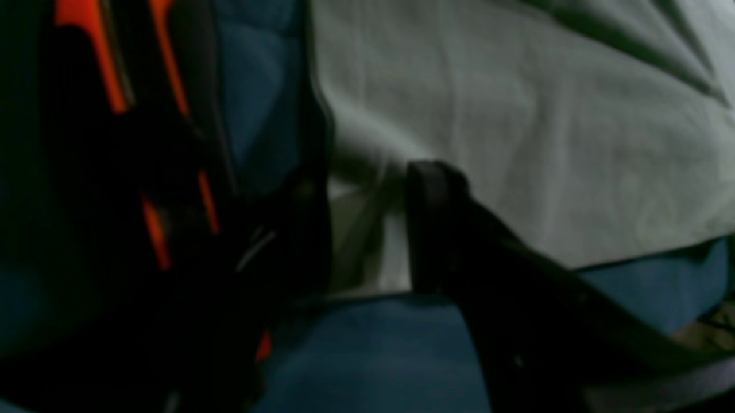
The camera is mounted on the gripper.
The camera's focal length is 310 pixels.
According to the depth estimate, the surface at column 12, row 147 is 78 millimeters from the camera.
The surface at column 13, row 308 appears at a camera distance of 79 millimeters.
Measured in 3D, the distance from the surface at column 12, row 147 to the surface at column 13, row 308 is 42 millimeters.
